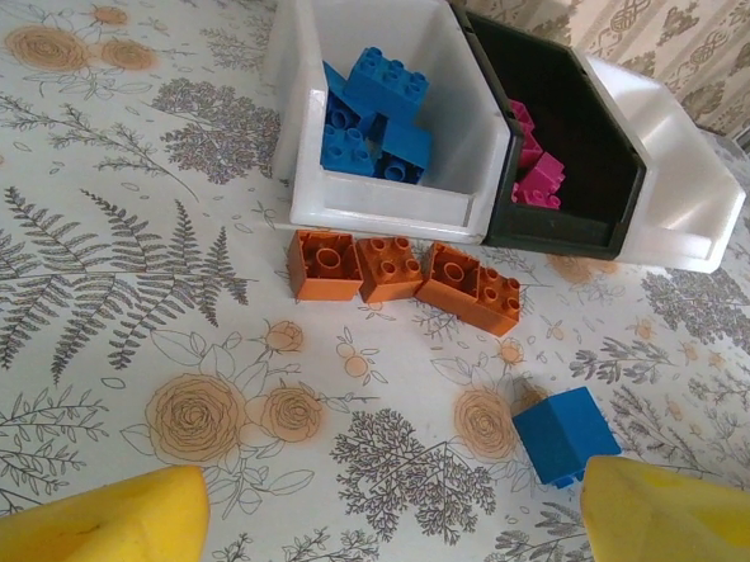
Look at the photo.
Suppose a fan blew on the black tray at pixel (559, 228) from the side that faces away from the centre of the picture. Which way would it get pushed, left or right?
left
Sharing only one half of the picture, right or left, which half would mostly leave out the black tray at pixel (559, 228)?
left
